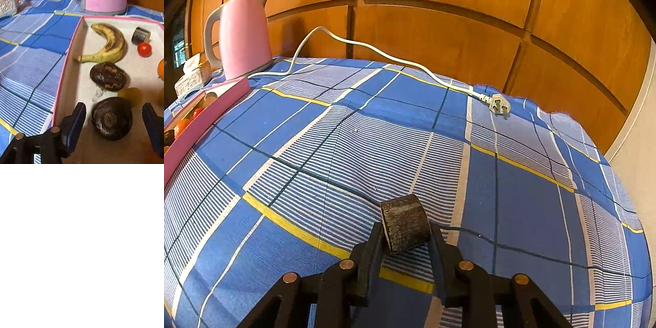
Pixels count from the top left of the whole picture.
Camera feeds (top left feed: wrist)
From this vantage point, how far off is the dark fruit at pixel (112, 118), in metres? Tell me briefly. The camera is 0.115 m from the dark fruit at pixel (112, 118).
Which one is less deep in the scene, the tomato at pixel (144, 49) or the point at (105, 131)? Tell me briefly. The closer one is the point at (105, 131).
What distance separates the small dark cylinder at pixel (140, 35) from the tomato at pixel (144, 49), in metres? Tell me briefly. About 0.031 m.
How much further from the camera does the small dark cylinder at pixel (140, 35) appear to be than the point at (152, 126), in metres? Tell me briefly. Close to 0.119 m.
Please determine how far apart the point at (105, 131) and the dark fruit at pixel (112, 118) are. In metres, please. Tell me briefly. About 0.014 m apart.
